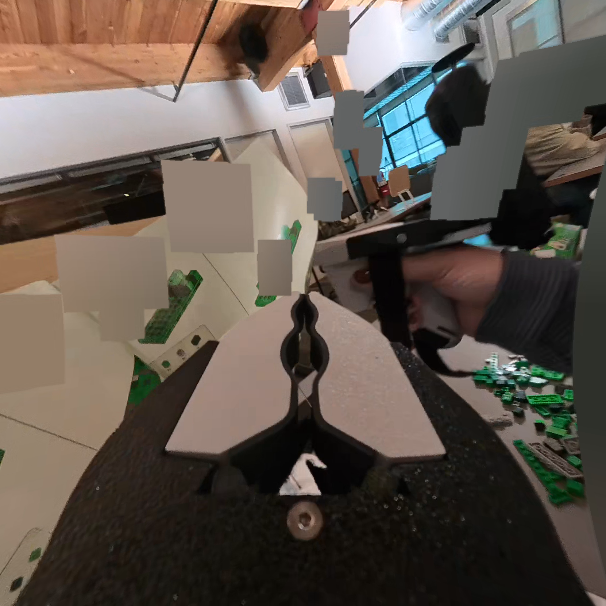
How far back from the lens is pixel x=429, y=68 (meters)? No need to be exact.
5.0 m

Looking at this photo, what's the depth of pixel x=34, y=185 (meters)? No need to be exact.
3.0 m

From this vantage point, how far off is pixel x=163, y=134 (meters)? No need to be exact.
3.6 m

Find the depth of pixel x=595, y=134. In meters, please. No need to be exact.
2.2 m

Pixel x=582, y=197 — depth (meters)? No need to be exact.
1.8 m

